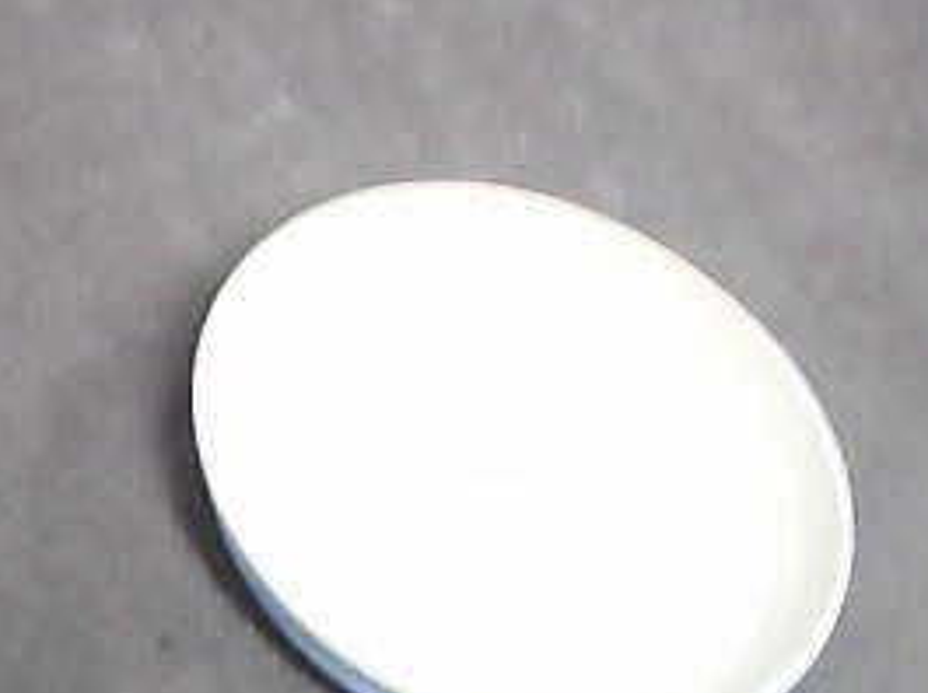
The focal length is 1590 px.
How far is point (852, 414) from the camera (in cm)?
55.0
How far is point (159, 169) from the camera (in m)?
0.54
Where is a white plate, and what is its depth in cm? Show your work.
Location: (527, 477)
Edge pixels: (208, 321), (828, 631)
Span in pixels = sqrt((828 - 208)^2 + (631 - 321)^2) = 693 px
Real span ≈ 20.3 cm
Distance from the camera = focal length * real span / span in pixels = 1590 * 20.3 / 693 = 46.6 cm
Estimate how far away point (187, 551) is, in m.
0.46
